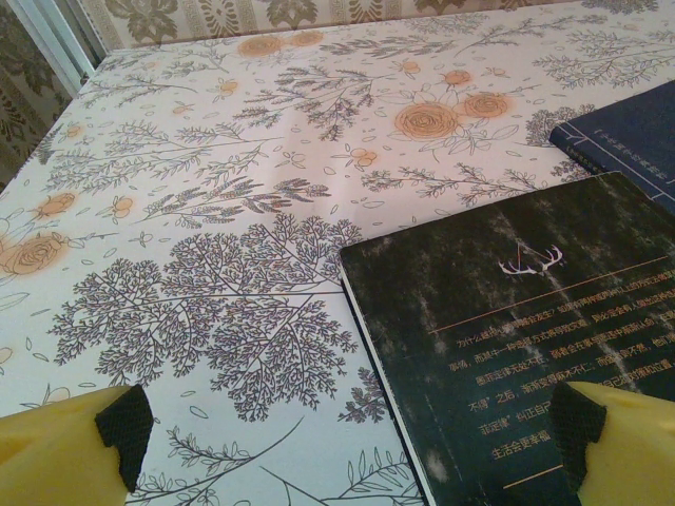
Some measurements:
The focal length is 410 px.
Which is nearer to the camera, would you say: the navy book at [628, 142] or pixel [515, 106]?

navy book at [628, 142]

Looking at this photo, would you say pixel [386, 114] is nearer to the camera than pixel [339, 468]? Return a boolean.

false

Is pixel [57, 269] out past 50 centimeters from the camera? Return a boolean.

false

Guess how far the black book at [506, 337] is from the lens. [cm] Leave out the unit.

14.8

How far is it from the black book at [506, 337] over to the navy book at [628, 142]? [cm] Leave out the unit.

14.7

